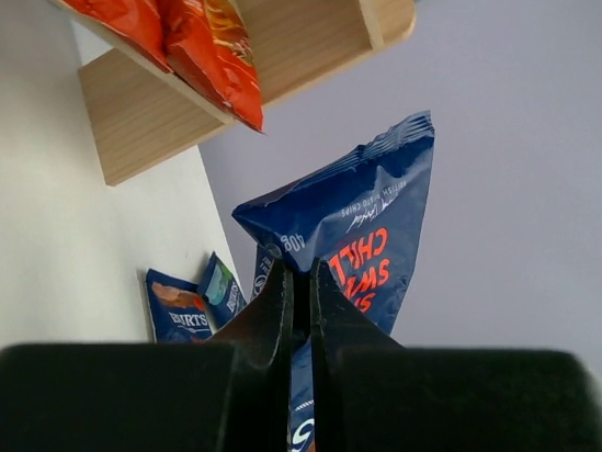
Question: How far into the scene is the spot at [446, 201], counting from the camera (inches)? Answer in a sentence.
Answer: From where the picture was taken, the spot at [446, 201] is about 34.1 in away.

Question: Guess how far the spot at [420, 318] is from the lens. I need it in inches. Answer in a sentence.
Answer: The spot at [420, 318] sits 33.7 in from the camera.

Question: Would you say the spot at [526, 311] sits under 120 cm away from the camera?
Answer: yes

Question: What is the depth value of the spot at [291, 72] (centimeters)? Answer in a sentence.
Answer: Looking through the camera, the spot at [291, 72] is about 54.8 cm away.

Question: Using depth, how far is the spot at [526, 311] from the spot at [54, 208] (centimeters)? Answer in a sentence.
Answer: The distance of the spot at [526, 311] from the spot at [54, 208] is about 79.6 cm.

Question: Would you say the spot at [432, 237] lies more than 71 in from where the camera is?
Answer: no

